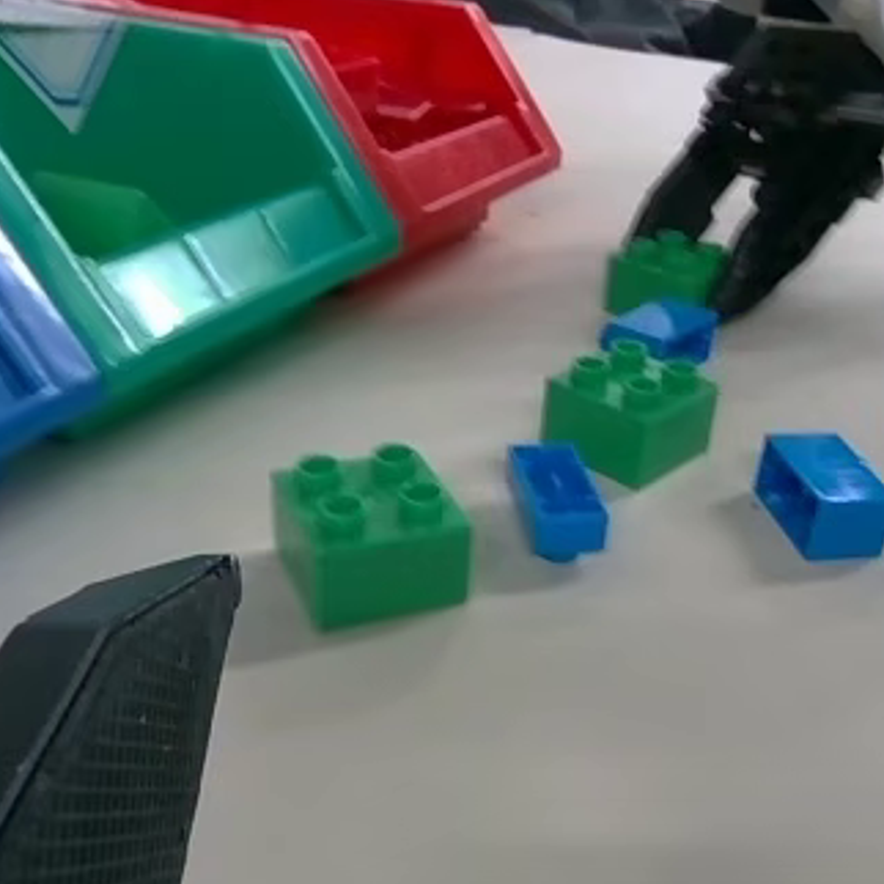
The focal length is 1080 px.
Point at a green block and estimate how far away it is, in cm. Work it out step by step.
Location: (374, 539)
Endpoints: (281, 551), (464, 514)
Span in pixels = sqrt((464 - 281)^2 + (551 - 514)^2) = 187 px
Physical span ≈ 3.8 cm
Distance = focal length * physical span / span in pixels = 1080 * 3.8 / 187 = 21.9 cm
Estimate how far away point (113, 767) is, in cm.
7.1
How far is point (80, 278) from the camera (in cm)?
22.4
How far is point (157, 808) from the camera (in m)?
0.08
